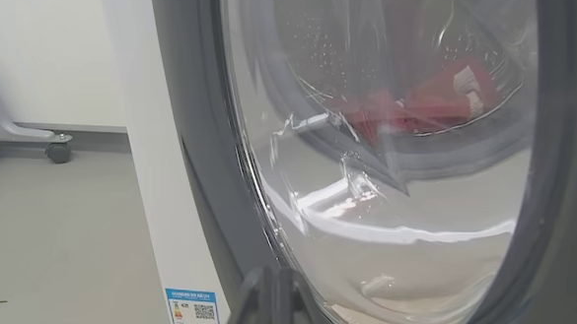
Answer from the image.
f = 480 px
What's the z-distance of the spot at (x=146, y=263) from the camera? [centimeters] 84.6 cm
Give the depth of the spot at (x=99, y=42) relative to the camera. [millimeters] 1129 mm
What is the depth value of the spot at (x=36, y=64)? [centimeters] 117.1 cm
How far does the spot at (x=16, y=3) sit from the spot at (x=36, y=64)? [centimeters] 13.8 cm
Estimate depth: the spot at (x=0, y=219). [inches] 39.2 in
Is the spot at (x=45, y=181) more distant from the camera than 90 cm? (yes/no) yes
